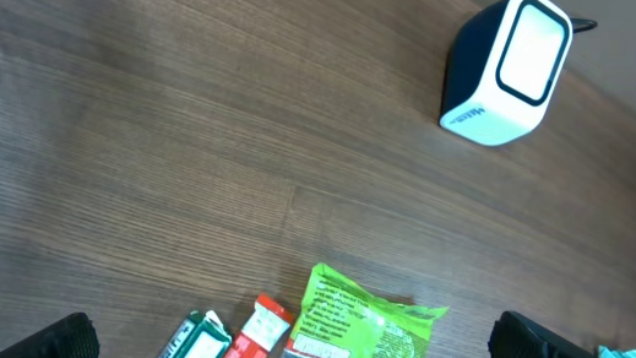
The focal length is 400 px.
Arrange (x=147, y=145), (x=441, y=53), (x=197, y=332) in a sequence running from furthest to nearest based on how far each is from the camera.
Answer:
(x=441, y=53)
(x=147, y=145)
(x=197, y=332)

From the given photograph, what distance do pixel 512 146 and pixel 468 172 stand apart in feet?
0.272

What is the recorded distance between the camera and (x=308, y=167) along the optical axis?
0.337 meters

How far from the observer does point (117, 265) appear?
25.5 cm

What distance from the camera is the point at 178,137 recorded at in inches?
11.35

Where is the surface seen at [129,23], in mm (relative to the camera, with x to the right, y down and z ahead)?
(-137, -113, 285)

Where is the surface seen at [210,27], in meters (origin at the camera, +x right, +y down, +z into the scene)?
(-0.086, -0.120, 0.314)

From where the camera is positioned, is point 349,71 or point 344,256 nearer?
point 344,256

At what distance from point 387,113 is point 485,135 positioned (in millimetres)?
110

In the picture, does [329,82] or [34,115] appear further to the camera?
[329,82]

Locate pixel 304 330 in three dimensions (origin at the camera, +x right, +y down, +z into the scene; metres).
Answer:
(-0.010, 0.112, 0.291)

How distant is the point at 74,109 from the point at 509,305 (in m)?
0.440

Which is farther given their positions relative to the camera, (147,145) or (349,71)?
(349,71)

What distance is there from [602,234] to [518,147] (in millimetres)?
181

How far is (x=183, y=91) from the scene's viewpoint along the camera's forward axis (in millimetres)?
296

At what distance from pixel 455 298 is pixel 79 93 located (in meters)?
0.367

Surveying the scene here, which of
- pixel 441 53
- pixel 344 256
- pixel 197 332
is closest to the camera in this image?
pixel 197 332

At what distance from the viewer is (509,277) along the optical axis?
0.431 meters

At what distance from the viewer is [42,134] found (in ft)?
0.810

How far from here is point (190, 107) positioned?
0.296m

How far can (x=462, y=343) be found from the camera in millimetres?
386

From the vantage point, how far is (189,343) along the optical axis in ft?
0.786

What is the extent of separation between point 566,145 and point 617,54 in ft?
0.425
